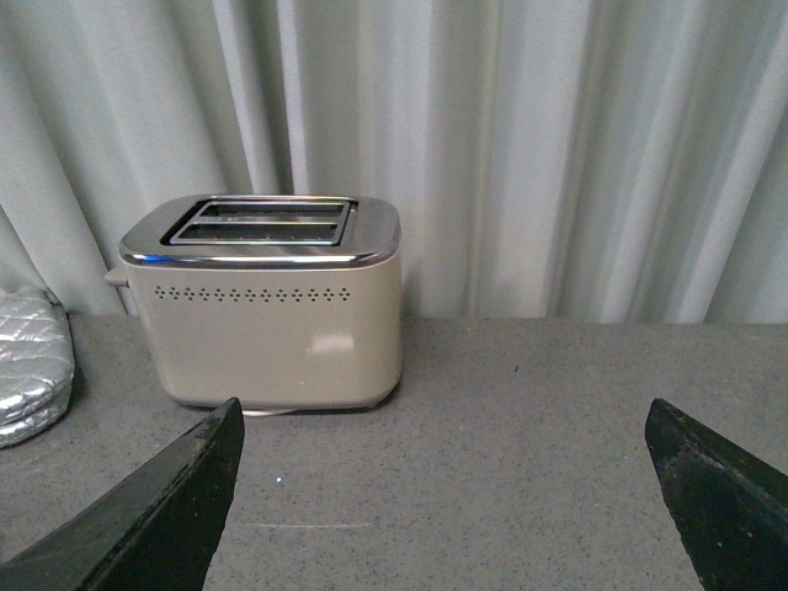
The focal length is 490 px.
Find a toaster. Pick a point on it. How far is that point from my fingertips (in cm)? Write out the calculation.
Where the fingertips would meet: pixel (433, 411), depth ~ 10.0 cm
Toaster: pixel (269, 296), depth ~ 42.2 cm
Ahead = object depth - fingertip depth = 42.2 - 10.0 = 32.2 cm
Right of the fingertips ~ -11.6 cm
Down from the fingertips ~ -2.7 cm
Distance = sqrt(ahead**2 + right**2 + down**2) = sqrt(32.2**2 + (-11.6)**2 + (-2.7)**2) = 34.3 cm
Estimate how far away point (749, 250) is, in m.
0.63
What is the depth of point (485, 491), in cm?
42.1
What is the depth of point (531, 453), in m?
0.46
